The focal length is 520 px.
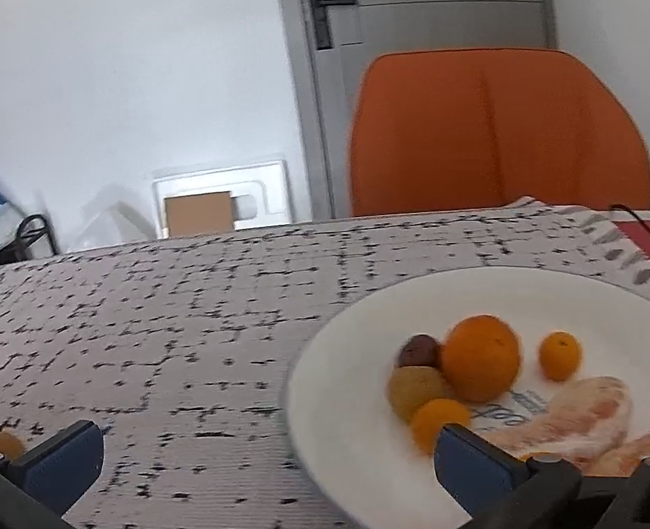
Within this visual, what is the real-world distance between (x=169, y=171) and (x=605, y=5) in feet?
4.83

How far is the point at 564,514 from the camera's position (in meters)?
0.07

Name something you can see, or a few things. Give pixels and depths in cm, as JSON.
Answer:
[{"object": "dark fruit", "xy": [418, 352], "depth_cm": 25.1}]

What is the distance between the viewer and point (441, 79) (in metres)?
0.72

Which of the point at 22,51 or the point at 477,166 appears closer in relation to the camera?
the point at 477,166

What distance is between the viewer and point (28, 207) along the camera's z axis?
1777 mm

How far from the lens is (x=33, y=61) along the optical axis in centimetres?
155.7

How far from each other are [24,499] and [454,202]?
70.2cm

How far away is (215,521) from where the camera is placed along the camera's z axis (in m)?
0.20

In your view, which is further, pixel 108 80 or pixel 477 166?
pixel 108 80

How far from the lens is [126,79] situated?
159.6 centimetres

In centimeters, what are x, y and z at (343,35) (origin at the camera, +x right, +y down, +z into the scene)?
(7.0, -71.6, 152.2)

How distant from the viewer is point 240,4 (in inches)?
58.83

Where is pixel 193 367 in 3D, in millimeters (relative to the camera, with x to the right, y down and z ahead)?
(-77, 60, 296)

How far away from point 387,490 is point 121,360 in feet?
0.64

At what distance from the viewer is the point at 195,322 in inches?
13.70

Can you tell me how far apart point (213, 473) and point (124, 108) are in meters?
1.67

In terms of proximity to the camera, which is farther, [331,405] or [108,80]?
[108,80]
